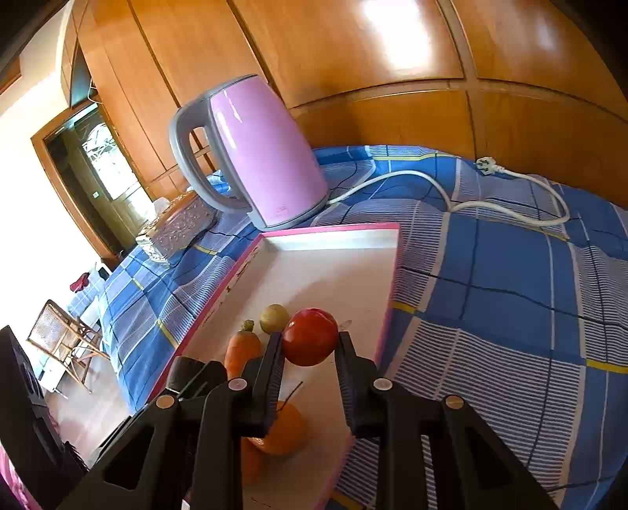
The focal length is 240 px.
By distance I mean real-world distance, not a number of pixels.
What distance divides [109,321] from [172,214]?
0.296 m

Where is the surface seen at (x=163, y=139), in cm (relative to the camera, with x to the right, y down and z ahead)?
(-58.0, -53.5, 72.7)

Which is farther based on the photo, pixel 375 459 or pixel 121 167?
pixel 121 167

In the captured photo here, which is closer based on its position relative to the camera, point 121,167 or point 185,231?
point 185,231

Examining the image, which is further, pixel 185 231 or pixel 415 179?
pixel 185 231

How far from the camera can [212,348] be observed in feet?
0.772

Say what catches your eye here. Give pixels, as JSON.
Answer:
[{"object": "wooden door", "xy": [98, 165]}]

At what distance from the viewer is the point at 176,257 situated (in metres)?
0.460

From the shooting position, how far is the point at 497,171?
0.278 meters

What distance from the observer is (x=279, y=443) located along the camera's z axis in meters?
0.122

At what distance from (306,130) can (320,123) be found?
4.0 centimetres

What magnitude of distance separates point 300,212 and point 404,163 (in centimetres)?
21.3

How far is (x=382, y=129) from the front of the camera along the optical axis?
376 mm

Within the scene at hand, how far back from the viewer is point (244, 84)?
24.0 centimetres

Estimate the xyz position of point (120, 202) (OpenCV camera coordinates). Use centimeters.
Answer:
(-311.3, -117.9, 296.2)

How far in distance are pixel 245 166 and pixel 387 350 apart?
285 millimetres

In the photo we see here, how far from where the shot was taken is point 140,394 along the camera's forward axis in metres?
0.221

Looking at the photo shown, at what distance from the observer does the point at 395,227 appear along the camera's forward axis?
0.227 metres
